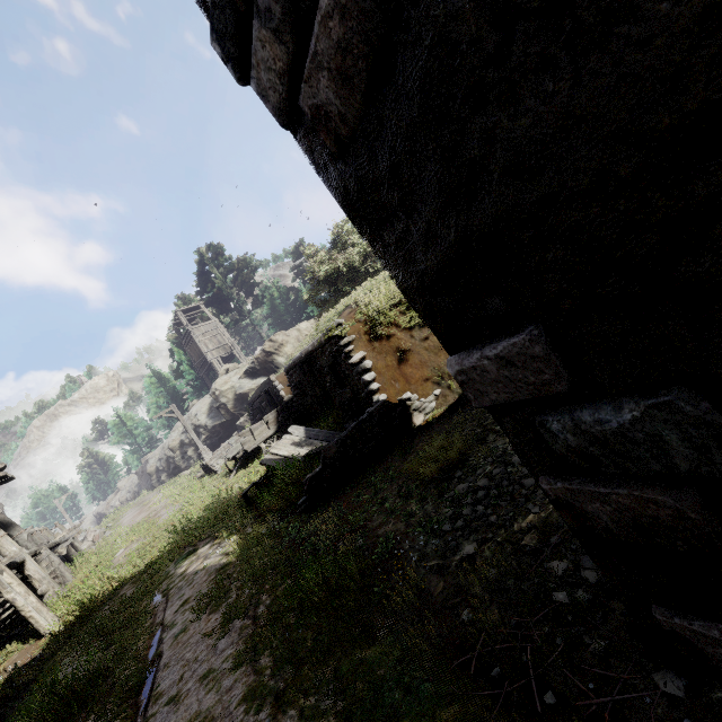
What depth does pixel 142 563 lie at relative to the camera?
9.82m

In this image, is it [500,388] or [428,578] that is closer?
[500,388]

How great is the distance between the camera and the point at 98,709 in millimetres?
4664

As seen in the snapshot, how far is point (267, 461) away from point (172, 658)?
523cm

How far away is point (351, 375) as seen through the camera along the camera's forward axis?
945 centimetres

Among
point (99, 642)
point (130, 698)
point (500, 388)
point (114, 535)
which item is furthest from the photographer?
point (114, 535)

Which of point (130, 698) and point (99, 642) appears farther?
point (99, 642)

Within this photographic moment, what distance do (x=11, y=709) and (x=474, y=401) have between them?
10320mm

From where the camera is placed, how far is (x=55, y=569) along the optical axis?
41.8 ft

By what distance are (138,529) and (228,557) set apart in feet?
37.5

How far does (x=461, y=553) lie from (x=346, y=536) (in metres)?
1.94

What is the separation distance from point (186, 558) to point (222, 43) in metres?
9.60

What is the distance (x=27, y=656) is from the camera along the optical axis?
891cm

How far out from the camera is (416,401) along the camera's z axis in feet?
27.0

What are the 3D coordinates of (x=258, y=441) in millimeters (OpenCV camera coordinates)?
(-4328, 3420, 15305)

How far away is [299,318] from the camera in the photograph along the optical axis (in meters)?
49.5

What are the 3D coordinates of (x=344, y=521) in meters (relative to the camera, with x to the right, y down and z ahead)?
(-0.26, 2.58, 5.79)

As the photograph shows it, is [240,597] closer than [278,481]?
Yes

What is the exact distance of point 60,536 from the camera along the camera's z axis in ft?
51.1

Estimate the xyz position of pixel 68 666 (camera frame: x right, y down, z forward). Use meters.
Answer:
(-5.45, 5.68, 6.72)

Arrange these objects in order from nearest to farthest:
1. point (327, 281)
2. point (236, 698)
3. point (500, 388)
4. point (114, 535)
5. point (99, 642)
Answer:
point (500, 388)
point (236, 698)
point (99, 642)
point (114, 535)
point (327, 281)

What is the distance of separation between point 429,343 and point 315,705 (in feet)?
22.7

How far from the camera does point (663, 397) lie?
4.41ft
